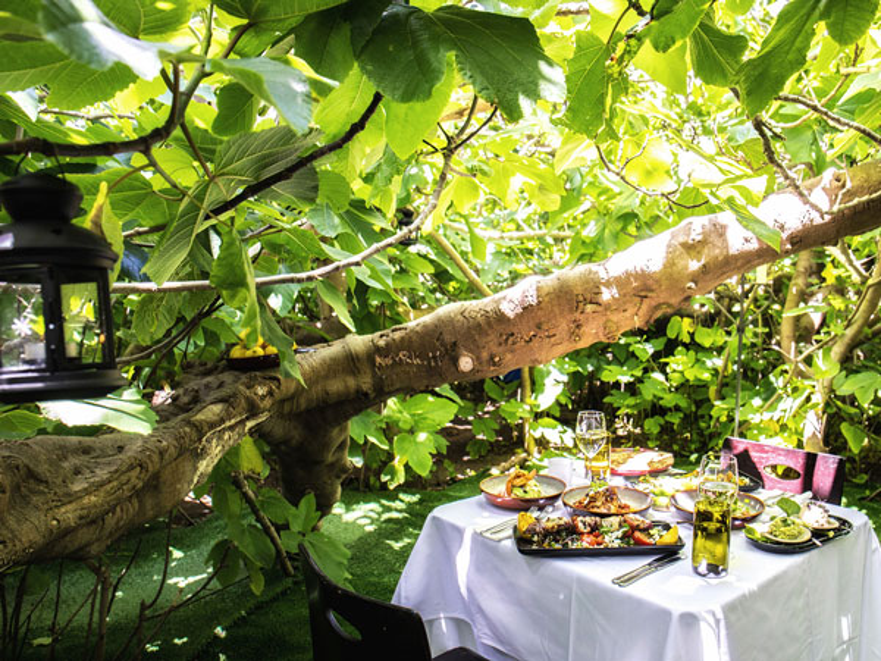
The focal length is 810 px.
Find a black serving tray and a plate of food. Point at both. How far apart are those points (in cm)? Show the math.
Black serving tray: at (599, 550), depth ≈ 182.4 cm
Plate of food: at (595, 535), depth ≈ 189.5 cm
Difference across the image ≈ 1.5 cm
Depth difference = 189.5 - 182.4 = 7.1 cm
Distance = sqrt(difference across the image^2 + depth difference^2) = sqrt(1.5^2 + 7.1^2) = 7.3 cm
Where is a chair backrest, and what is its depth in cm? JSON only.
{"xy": [798, 463], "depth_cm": 243.8}
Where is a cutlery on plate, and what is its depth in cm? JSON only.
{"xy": [646, 569], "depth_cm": 175.8}
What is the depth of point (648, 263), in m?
1.793
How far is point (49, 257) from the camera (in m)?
0.912
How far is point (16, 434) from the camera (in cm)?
125.3
